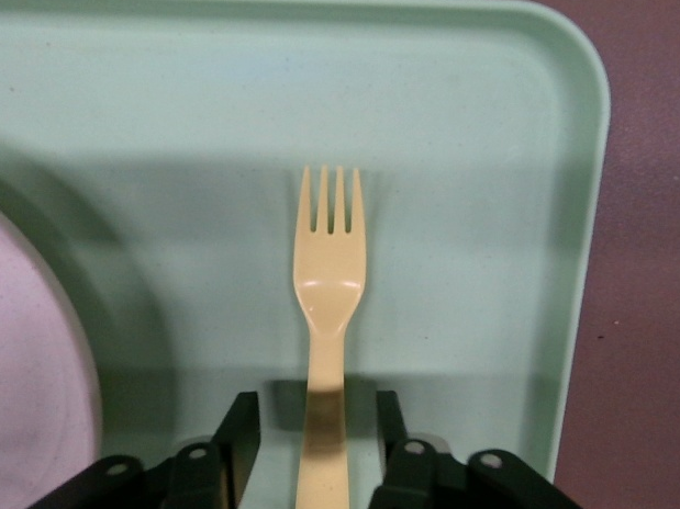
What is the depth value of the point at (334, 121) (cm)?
14.5 centimetres

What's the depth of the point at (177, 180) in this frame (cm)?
15.0 centimetres

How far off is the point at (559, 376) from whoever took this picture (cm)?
14.7 centimetres

